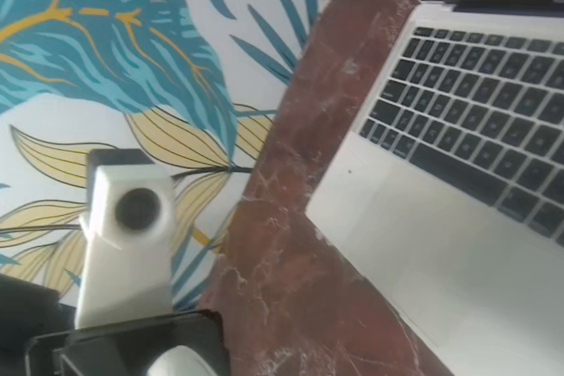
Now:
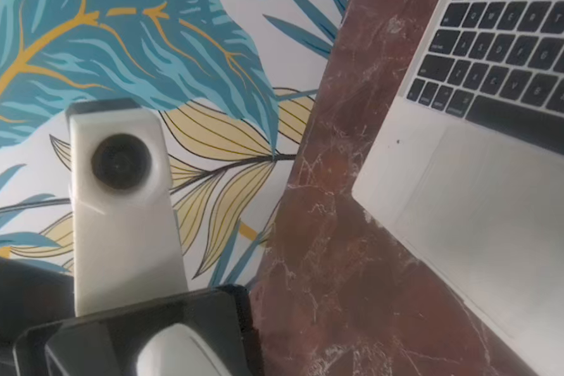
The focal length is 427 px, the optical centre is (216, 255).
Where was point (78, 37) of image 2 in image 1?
[47, 31]
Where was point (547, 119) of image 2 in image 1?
[472, 171]
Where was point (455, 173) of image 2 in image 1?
[397, 205]
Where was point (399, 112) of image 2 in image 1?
[351, 145]
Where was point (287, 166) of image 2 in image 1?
[243, 179]
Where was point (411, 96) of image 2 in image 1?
[362, 133]
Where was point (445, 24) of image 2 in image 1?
[395, 76]
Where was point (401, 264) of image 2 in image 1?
[347, 280]
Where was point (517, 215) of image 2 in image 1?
[446, 247]
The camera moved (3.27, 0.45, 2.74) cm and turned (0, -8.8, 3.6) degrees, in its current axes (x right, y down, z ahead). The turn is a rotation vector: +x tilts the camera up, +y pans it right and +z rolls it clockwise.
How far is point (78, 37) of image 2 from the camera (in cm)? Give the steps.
In image 1: (47, 31)
Lens distortion: small, but non-square pixels can throw off triangulation
Depth ≈ 56.7 cm
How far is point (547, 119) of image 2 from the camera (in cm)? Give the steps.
In image 1: (472, 171)
Lens distortion: small, but non-square pixels can throw off triangulation
Depth ≈ 24.4 cm
